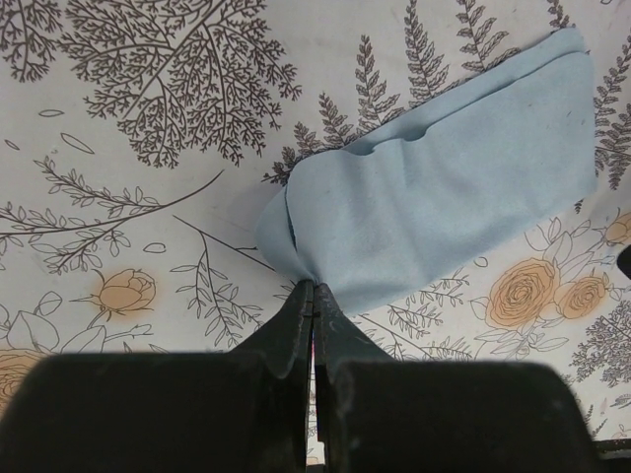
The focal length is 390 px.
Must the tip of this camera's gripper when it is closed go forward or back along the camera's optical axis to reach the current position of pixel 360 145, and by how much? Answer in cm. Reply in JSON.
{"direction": "back", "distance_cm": 1.8}

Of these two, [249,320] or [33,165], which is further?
[249,320]

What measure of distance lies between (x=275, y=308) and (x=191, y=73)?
8.9 cm

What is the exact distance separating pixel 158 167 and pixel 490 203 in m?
0.124

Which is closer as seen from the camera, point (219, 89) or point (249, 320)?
point (219, 89)

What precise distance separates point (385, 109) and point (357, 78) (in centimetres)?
1.5

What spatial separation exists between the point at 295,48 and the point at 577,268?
0.555 ft

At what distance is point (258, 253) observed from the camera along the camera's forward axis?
0.140m

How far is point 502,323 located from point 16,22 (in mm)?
216

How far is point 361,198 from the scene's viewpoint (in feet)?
0.453

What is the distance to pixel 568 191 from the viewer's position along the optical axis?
16.2 cm

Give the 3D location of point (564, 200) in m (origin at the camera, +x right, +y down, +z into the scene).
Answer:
(0.107, -0.017, 0.164)

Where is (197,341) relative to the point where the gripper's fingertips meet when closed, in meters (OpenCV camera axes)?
(-0.045, 0.020, 0.001)

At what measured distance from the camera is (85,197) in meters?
0.117

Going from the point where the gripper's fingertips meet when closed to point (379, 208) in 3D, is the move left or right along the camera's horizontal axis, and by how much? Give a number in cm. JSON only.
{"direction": "right", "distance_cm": 2.5}

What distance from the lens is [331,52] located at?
4.59 inches

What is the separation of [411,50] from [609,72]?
8.3 cm

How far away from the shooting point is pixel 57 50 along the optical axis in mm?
100

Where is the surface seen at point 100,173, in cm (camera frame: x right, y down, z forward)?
(-6.5, -2.0, 11.5)

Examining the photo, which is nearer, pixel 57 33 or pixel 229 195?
pixel 57 33

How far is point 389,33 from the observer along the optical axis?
0.118 metres

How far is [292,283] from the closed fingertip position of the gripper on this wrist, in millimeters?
8

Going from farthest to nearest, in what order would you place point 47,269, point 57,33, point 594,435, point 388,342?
point 594,435, point 388,342, point 47,269, point 57,33

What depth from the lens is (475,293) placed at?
17.7cm

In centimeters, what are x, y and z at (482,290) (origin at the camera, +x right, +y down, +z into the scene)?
(7.7, 2.3, 17.7)

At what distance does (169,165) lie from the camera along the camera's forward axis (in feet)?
0.391

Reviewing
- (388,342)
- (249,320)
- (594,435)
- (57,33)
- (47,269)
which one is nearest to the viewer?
(57,33)
